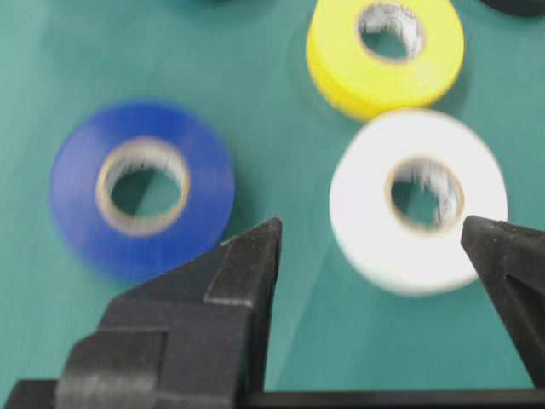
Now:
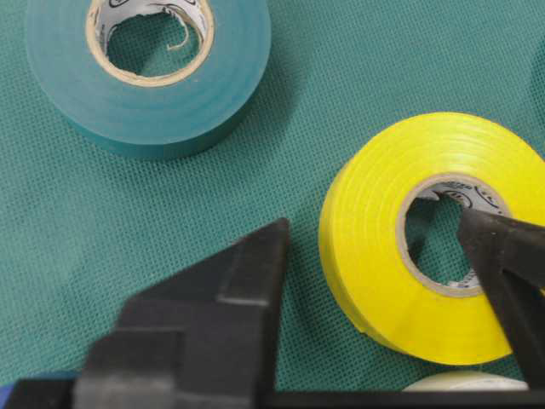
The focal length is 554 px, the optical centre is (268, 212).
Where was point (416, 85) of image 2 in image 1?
out of view
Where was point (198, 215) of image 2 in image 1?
[233, 43]
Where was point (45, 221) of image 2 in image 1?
[139, 42]
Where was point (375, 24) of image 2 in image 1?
out of view
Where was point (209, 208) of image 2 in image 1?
[240, 40]
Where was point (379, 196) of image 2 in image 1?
[344, 16]
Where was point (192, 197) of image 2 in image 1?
[229, 33]
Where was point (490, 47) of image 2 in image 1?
out of view
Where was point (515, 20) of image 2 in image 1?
out of view
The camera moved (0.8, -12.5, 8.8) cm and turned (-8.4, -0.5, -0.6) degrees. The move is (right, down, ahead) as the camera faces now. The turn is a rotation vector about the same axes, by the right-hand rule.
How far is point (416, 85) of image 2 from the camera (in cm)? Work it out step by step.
Match in image 1: out of view, so can't triangulate
Estimated depth ≈ 18.8 cm
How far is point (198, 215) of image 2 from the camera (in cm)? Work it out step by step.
Match in image 1: (233, 43)
Lens distortion: small
With the camera's turn undone = (233, 43) rotated by (8.4, 0.5, 0.6) degrees = (238, -51)
Disparity in y = -51 - 215 = -266 px
Pixels from centre = -51 - 212 = -263 px
Depth = (focal length · move down - pixels from centre · move ahead) / disparity = (554 · (-12.5) - (-263) · 8.8) / (-266) = (-6925 - (-2314.4)) / (-266) = -4610.6 / (-266) = 17.3 cm
